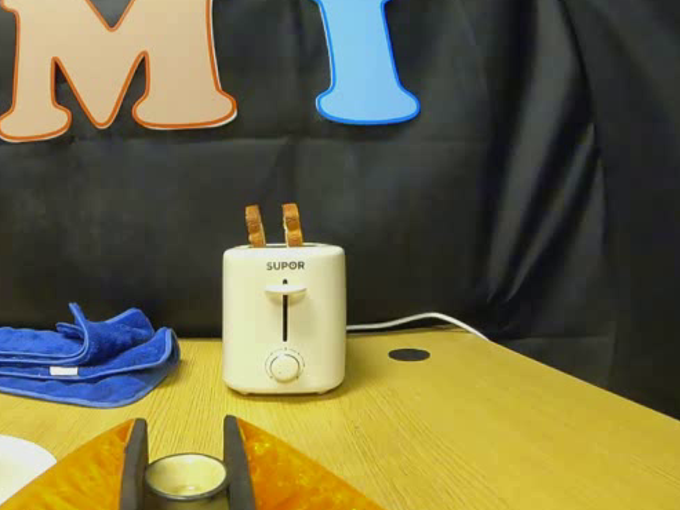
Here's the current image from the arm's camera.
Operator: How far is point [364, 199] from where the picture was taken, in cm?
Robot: 68.0 centimeters.
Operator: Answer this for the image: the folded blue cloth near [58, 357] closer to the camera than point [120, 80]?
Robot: Yes.
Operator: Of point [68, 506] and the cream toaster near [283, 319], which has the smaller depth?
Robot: Point [68, 506].
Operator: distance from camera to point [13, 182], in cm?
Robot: 54.3 centimeters.
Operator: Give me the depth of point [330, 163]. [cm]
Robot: 66.5 centimeters.
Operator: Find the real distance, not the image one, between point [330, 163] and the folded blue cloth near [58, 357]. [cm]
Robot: 49.3 centimeters.
